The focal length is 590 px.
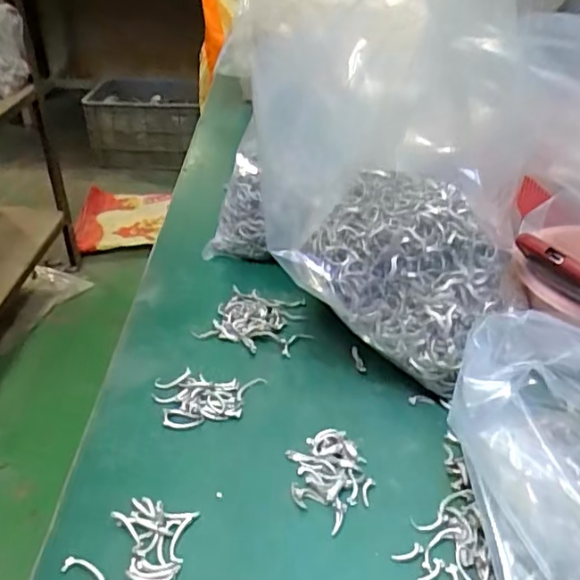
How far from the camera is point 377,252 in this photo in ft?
1.583

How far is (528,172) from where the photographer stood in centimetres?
60.2

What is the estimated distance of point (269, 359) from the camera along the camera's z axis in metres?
0.508

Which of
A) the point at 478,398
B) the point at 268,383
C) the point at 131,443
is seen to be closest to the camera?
the point at 478,398

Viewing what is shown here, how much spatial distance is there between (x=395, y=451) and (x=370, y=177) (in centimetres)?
24.2

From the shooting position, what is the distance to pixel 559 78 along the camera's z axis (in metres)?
0.608

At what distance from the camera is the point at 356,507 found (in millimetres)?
395

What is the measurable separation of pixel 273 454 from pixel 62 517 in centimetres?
14.6

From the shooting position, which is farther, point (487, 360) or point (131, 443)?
point (131, 443)

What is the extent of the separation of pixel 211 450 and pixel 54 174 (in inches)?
66.21

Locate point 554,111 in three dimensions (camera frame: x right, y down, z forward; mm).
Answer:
(288, -194, 652)

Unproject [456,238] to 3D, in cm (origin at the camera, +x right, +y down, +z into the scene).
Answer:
(13.4, -4.1, 48.0)

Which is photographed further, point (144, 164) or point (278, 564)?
point (144, 164)

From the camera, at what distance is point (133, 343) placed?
1.713 ft

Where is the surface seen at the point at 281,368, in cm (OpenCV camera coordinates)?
(-0.7, 6.7, 50.3)

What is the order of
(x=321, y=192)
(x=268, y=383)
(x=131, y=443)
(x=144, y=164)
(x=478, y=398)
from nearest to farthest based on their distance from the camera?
1. (x=478, y=398)
2. (x=131, y=443)
3. (x=268, y=383)
4. (x=321, y=192)
5. (x=144, y=164)

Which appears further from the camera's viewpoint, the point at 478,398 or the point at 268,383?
the point at 268,383

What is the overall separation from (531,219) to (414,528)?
26.1 centimetres

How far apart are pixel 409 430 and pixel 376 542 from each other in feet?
0.338

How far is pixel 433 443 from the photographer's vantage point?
44.5cm

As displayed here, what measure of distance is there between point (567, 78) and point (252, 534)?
1.748 ft

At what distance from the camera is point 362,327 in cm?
47.7

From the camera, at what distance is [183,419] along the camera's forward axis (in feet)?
1.472
